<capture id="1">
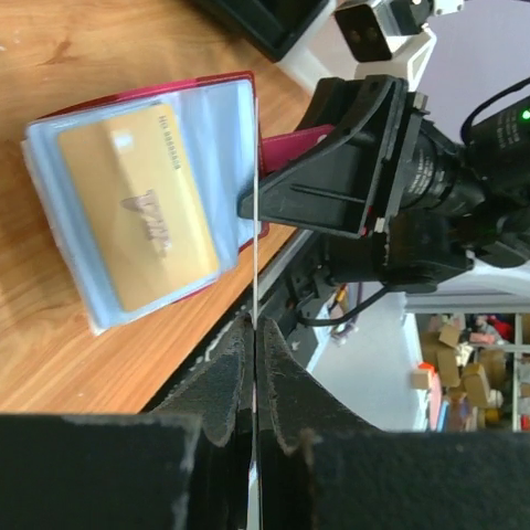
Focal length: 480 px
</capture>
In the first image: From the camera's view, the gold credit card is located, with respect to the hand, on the left.
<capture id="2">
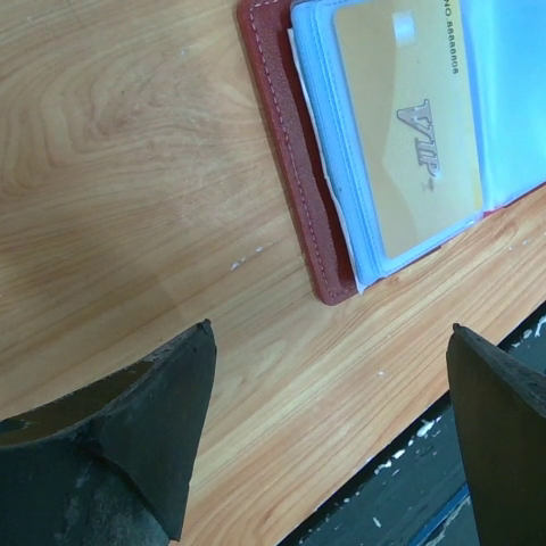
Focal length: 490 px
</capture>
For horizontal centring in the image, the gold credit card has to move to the left.
